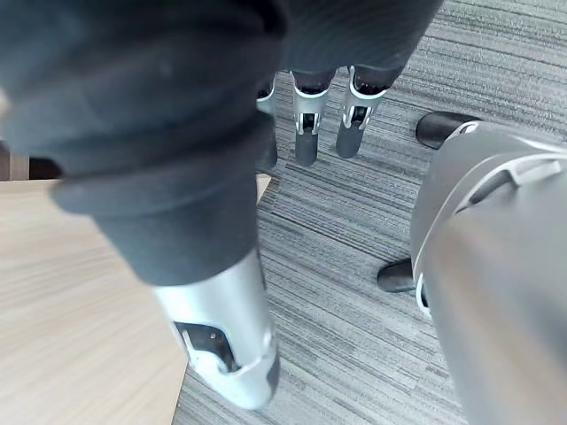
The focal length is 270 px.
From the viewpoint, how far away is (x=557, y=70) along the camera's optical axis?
0.445 m

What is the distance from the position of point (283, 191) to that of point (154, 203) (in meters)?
0.640

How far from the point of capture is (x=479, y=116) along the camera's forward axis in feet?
1.648

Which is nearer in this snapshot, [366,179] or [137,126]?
[137,126]

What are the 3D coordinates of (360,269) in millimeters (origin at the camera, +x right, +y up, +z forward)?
(202, -111, 639)

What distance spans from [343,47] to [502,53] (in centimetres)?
61.4

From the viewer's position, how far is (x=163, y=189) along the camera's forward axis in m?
0.040

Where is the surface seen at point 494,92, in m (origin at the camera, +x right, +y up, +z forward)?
(0.402, 0.240, 0.487)

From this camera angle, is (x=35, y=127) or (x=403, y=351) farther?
(x=403, y=351)

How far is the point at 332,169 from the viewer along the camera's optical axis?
62.1 cm

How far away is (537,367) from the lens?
11.4cm

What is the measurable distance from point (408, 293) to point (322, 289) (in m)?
0.199

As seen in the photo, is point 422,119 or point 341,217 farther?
point 341,217

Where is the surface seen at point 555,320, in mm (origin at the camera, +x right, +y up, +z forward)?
(128, -45, 120)

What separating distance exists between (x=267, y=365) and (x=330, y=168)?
59.2 cm

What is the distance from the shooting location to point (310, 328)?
714mm

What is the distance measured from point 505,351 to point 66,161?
183mm

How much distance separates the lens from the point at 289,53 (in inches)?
2.84

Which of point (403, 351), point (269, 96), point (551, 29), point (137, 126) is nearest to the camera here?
point (137, 126)

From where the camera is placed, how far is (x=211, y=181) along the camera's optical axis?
0.044m

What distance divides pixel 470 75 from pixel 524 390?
575 mm

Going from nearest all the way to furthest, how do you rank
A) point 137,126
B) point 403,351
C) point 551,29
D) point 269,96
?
point 137,126, point 269,96, point 551,29, point 403,351

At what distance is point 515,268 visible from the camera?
0.147 m
